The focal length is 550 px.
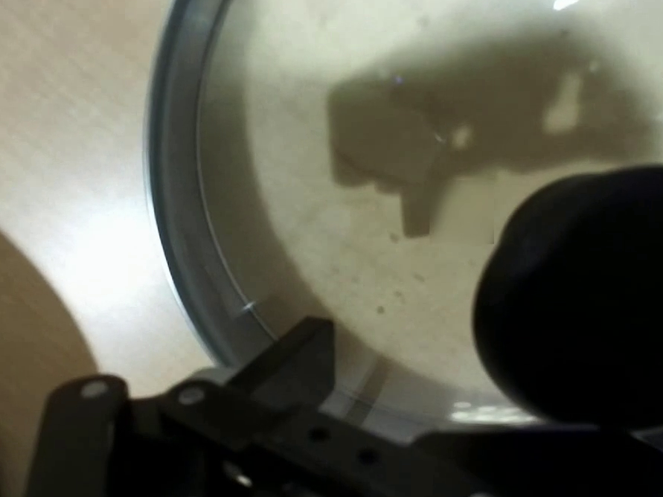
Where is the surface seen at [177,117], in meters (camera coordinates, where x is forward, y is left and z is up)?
(0.168, 0.047, 0.040)

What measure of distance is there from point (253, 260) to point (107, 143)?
59 mm

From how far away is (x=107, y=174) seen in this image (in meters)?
0.180

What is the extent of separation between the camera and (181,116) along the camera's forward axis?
6.63 inches

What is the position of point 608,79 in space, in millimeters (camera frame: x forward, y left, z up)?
(158, -81, 50)

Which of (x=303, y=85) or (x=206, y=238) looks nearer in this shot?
(x=303, y=85)

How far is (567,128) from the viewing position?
0.164 metres

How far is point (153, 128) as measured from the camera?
0.167 meters

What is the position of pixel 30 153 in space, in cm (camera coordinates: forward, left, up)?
(17.9, 9.6, 3.0)

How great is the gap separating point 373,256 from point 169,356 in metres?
0.087

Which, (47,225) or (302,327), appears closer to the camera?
(302,327)

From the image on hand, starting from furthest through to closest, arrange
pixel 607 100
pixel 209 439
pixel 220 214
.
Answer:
pixel 220 214, pixel 607 100, pixel 209 439

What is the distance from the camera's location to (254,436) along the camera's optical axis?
9.5cm

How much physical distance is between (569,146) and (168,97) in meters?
0.123

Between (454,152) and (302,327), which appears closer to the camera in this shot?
(302,327)

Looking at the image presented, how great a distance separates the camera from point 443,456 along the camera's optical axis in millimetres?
82

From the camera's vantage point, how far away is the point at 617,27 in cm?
15.2

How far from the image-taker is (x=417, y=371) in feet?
0.670

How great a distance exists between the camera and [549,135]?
0.165 meters

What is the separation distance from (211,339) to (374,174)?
0.266ft

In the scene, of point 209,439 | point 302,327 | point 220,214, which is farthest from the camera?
point 220,214

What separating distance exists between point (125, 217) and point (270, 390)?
0.335 ft

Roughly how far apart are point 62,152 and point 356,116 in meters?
0.094
